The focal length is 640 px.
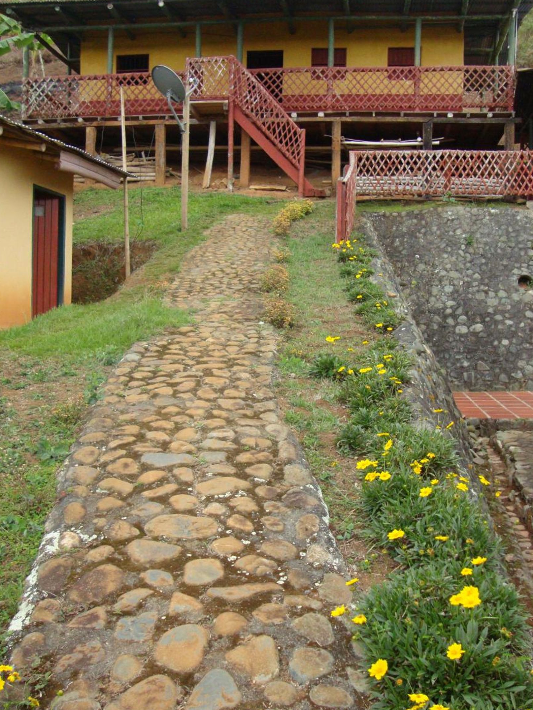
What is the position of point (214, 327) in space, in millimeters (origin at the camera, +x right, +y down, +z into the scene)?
(-581, -303, 7188)

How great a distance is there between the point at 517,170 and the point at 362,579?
1168 centimetres

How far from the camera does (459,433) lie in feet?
19.9

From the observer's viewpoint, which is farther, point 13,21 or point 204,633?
point 13,21

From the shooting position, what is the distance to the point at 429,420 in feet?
16.1

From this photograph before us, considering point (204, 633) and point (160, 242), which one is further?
point (160, 242)

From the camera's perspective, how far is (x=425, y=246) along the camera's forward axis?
1203 centimetres

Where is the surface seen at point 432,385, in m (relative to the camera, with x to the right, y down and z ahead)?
(1.58, 0.29, 6.10)

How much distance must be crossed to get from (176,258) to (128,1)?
10.5 m

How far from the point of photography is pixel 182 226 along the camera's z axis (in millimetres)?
12540

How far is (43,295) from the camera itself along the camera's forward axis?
10.3 m

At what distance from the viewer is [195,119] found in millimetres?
16946

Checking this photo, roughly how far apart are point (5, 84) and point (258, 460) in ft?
89.6

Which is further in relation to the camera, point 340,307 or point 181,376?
point 340,307

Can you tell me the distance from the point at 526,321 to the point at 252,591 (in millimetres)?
9877

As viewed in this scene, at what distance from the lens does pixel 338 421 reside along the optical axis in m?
4.88

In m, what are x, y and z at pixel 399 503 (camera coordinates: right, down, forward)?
(0.74, 0.83, 3.57)

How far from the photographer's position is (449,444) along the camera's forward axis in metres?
4.25

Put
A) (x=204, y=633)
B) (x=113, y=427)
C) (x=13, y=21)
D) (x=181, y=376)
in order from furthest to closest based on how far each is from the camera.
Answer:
1. (x=13, y=21)
2. (x=181, y=376)
3. (x=113, y=427)
4. (x=204, y=633)

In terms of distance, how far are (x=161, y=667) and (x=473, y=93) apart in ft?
56.2

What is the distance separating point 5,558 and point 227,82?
1621 cm

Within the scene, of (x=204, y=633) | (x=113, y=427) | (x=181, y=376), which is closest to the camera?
(x=204, y=633)

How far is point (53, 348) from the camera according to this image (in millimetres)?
6669
